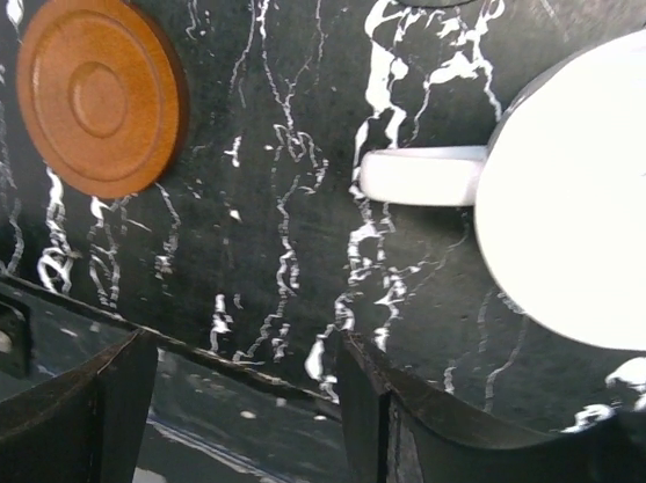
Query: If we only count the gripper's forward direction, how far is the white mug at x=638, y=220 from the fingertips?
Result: 0.029 m
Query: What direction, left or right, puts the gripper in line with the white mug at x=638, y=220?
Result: Right
